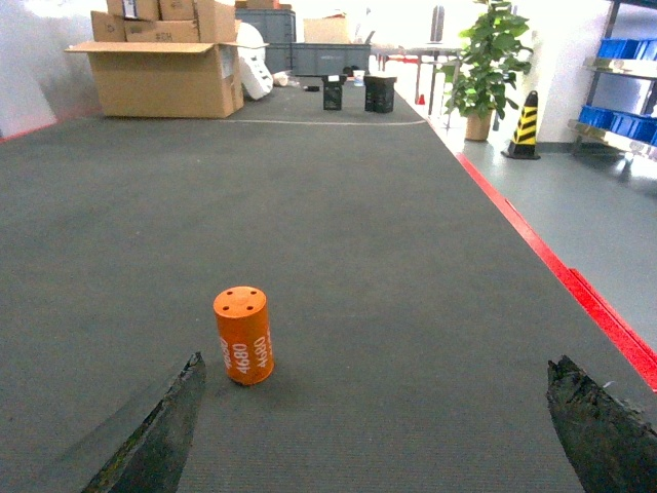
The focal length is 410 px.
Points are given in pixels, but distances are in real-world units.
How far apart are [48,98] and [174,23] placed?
0.504 m

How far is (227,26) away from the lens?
4.817 feet

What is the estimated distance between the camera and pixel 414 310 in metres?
0.472

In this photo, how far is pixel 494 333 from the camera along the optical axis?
43.6cm

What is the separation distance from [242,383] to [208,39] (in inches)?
54.37

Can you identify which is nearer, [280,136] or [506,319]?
[506,319]

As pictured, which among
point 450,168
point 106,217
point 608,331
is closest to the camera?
point 608,331

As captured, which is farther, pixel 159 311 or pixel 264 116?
pixel 264 116

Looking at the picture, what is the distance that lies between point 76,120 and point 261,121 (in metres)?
0.676

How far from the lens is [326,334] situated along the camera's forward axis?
432mm

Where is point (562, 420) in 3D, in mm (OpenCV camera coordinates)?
(52, 37, 92)

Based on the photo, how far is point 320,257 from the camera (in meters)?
0.584

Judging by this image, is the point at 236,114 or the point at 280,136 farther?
the point at 236,114

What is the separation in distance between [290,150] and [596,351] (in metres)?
0.880

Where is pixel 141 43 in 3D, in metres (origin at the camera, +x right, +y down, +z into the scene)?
(-0.628, -0.692, 1.329)

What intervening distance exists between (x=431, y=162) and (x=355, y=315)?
66.4 centimetres

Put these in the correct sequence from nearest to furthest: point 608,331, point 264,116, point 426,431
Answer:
point 426,431, point 608,331, point 264,116

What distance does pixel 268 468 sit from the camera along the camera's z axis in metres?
0.301

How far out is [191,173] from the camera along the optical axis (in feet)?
3.034

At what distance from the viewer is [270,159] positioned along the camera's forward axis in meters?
1.024

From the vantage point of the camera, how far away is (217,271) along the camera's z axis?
0.546 meters

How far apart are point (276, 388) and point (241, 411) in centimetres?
3.6

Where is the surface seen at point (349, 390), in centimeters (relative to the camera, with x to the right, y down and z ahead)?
(1.4, 12.0, 36.5)
